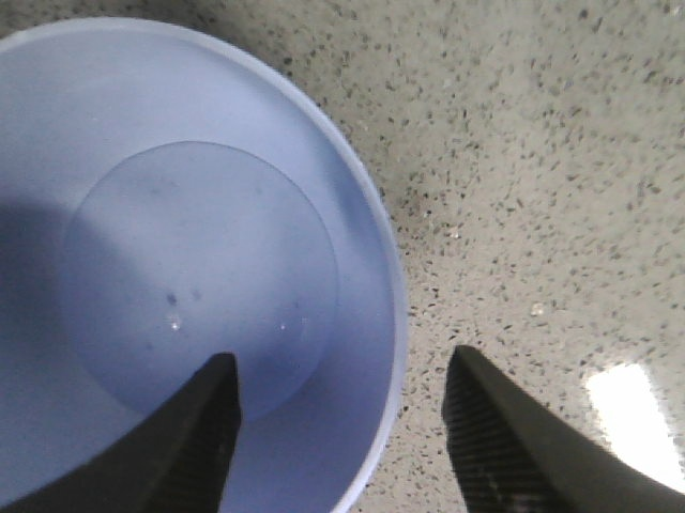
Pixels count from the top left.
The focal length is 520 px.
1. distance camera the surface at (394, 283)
The camera sees the surface at (394, 283) at a depth of 12.7 centimeters.
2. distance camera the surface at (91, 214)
The camera sees the surface at (91, 214) at a depth of 19.1 centimeters.
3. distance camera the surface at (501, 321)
The camera sees the surface at (501, 321) at a depth of 19.4 centimeters.
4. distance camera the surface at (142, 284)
The camera sees the surface at (142, 284) at a depth of 19.3 centimeters.
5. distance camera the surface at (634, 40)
The camera sees the surface at (634, 40) at a depth of 18.4 centimeters.
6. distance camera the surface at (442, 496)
The camera sees the surface at (442, 496) at a depth of 20.0 centimeters.
